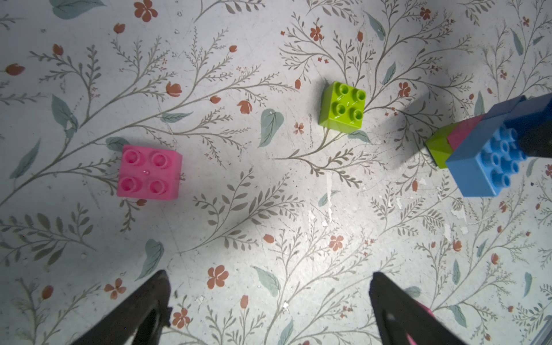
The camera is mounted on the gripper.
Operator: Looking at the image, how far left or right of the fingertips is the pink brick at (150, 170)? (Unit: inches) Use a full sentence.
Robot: Compared with the fingertips, the pink brick at (150, 170) sits off to the side by 3.3 inches to the left.
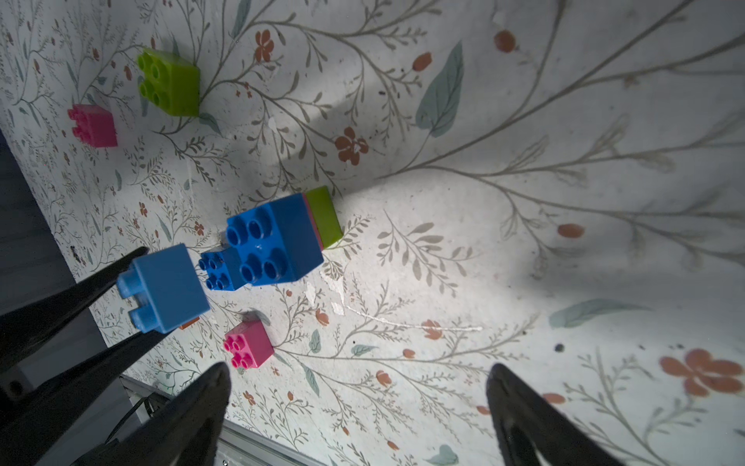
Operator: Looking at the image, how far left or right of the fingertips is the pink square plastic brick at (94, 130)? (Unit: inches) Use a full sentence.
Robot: Compared with the fingertips, the pink square plastic brick at (94, 130) sits off to the side by 10.4 inches to the left.
